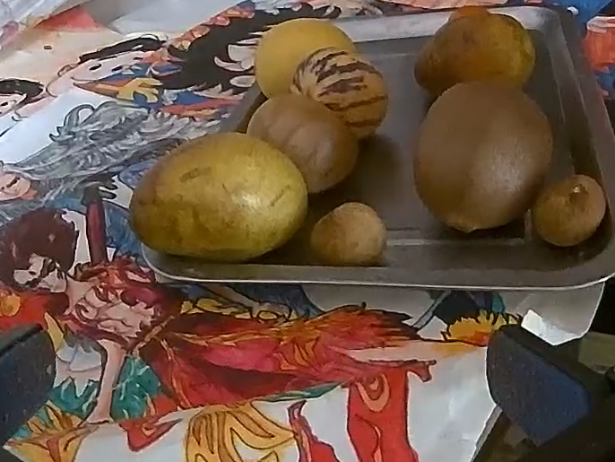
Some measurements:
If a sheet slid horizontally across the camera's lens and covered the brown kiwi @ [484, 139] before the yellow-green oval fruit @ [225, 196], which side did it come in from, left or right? right
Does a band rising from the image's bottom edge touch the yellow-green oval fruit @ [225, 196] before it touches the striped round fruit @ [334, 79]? yes
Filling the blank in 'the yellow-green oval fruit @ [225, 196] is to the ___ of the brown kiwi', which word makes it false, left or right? right
